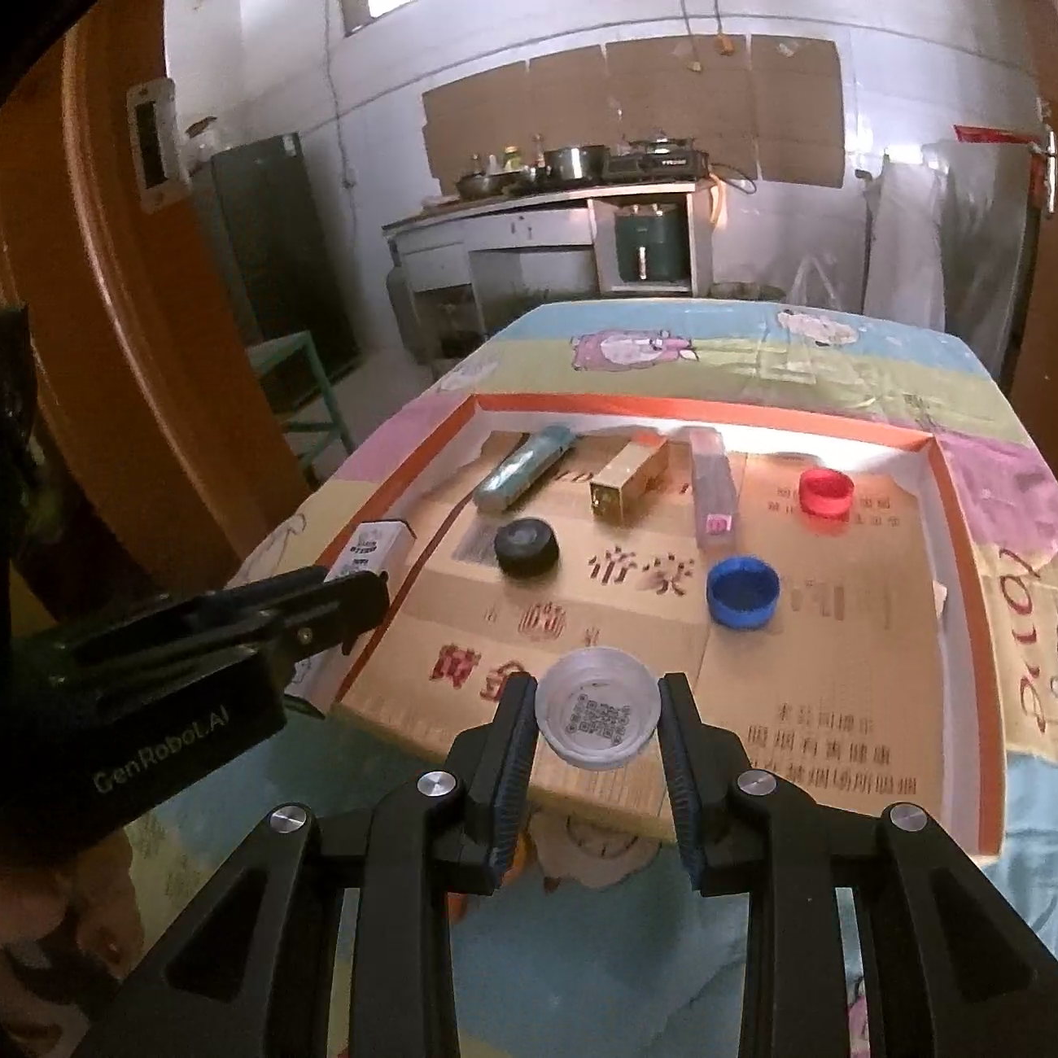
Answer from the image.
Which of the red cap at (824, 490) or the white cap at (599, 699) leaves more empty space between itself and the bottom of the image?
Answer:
The red cap.
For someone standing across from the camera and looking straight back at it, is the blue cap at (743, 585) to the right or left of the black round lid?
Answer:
Left.
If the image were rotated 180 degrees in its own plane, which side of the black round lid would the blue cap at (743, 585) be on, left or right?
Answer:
Left.
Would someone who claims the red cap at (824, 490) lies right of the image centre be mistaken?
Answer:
No.
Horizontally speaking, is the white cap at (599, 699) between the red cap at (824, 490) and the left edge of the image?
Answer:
Yes.
